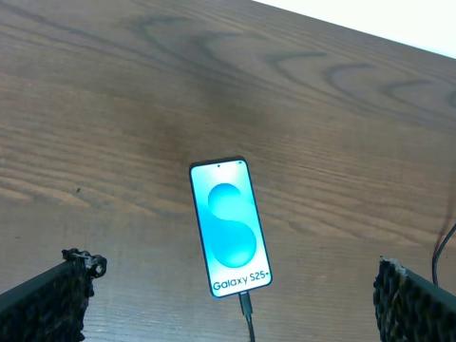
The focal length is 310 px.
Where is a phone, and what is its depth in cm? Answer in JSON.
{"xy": [238, 270], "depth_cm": 36.4}
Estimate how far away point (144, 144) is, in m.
0.385
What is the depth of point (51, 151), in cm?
35.6
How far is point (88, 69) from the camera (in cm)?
39.2
